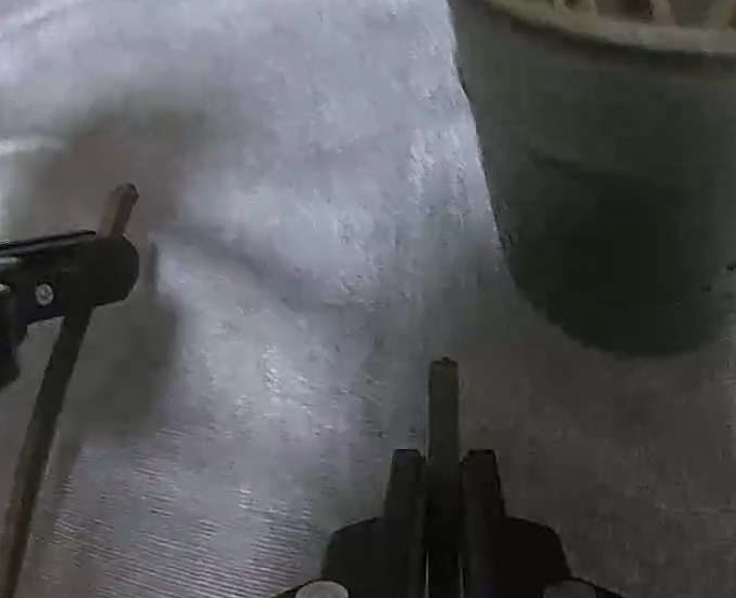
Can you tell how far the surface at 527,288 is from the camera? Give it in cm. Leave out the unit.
15.6

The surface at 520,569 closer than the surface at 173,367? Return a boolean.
True

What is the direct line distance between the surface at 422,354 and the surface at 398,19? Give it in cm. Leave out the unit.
13.0

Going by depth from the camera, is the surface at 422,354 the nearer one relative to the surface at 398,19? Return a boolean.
True

